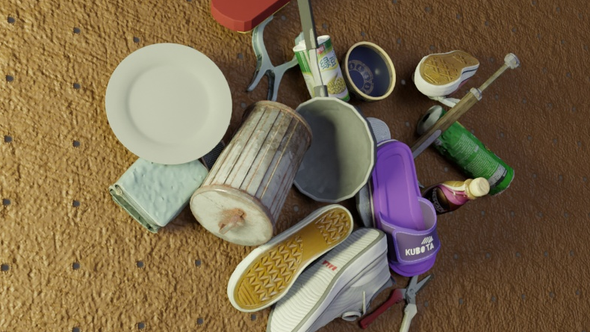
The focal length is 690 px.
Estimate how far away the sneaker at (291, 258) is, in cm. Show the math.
Edges: (233, 306), (341, 205)
Physical span across the line of sight ≈ 24.0 cm
Apparent span = √((341 - 233)² + (306 - 205)²) = 148 px
Depth = focal length · physical span / apparent span = 690 · 24.0 / 148 = 111.9 cm
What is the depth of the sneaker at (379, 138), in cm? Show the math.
Edges: (380, 119), (364, 226)
Physical span across the line of sight ≈ 19.4 cm
Apparent span = √((380 - 364)² + (226 - 119)²) = 108 px
Depth = focal length · physical span / apparent span = 690 · 19.4 / 108 = 123.9 cm
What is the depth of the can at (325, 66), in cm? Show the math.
Edges: (321, 35), (343, 100)
Physical span across the line of sight ≈ 12.1 cm
Apparent span = √((343 - 321)² + (100 - 35)²) = 69 px
Depth = focal length · physical span / apparent span = 690 · 12.1 / 69 = 121.0 cm
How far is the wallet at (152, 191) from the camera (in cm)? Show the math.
Edges: (137, 221), (199, 160)
Physical span across the line of sight ≈ 13.1 cm
Apparent span = √((199 - 137)² + (221 - 160)²) = 87 px
Depth = focal length · physical span / apparent span = 690 · 13.1 / 87 = 103.9 cm
